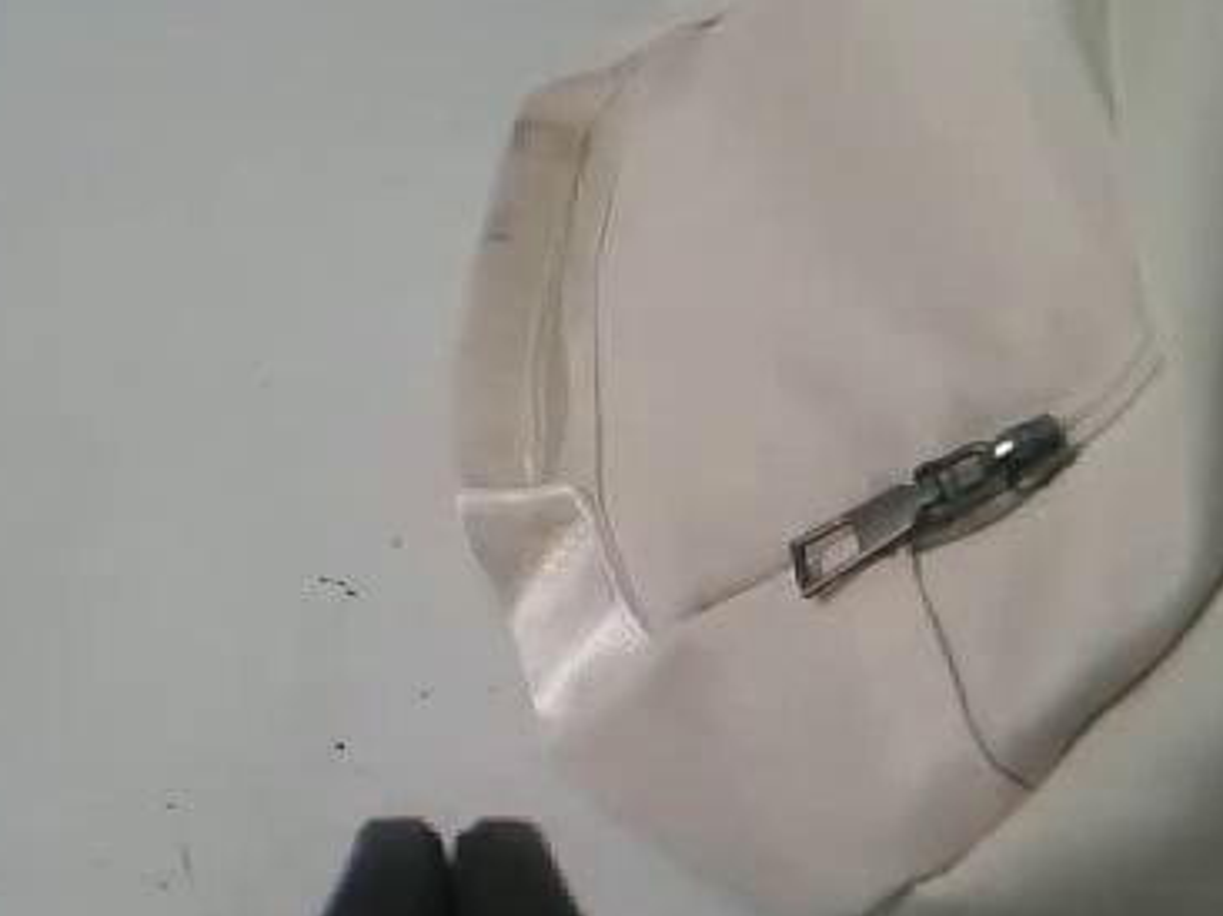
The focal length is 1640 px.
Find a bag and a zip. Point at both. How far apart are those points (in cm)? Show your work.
Bag: at (980, 392), depth: about 22.8 cm
Zip: at (957, 493), depth: about 22.8 cm
Difference in the image plane: about 1.4 cm
Depth difference = 22.8 - 22.8 = 0.0 cm
Distance = sqrt(difference in the image plane^2 + depth difference^2) = sqrt(1.4^2 + 0.0^2) = 1.4 cm
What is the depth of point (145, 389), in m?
0.371
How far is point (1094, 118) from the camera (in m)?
0.191
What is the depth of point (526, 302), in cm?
33.3
